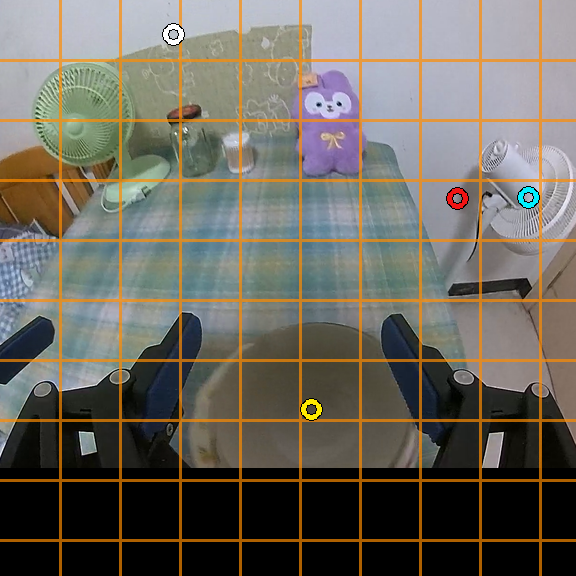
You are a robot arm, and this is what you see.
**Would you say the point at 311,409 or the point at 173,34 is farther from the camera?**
I'd go with the point at 173,34.

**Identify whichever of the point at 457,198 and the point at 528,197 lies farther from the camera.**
The point at 457,198, it's more distant.

